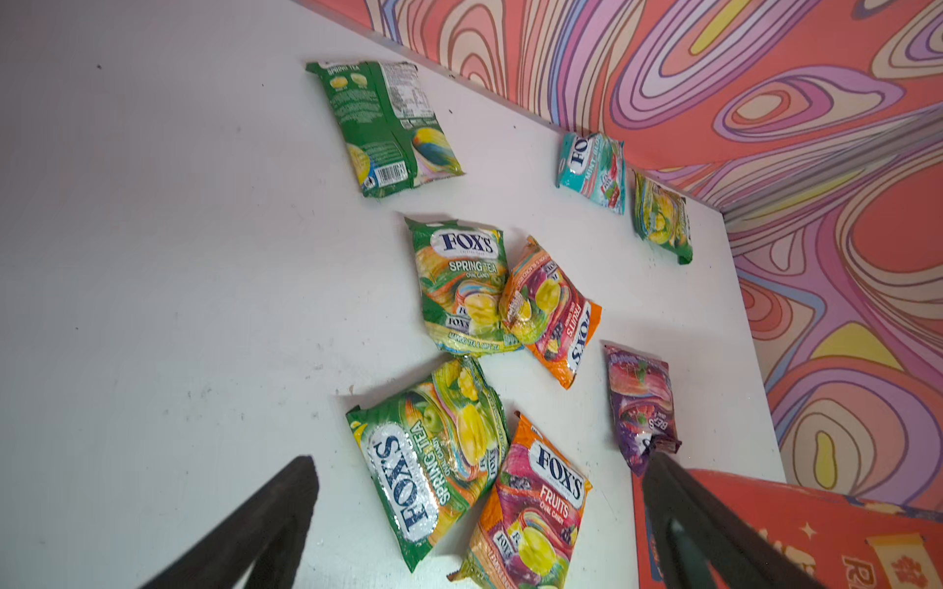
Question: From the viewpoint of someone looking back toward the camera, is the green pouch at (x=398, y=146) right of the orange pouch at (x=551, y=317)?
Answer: Yes.

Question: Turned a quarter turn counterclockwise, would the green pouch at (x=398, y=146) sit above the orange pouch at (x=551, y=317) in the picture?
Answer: No.

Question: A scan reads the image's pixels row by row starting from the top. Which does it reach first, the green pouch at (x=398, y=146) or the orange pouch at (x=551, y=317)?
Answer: The green pouch.

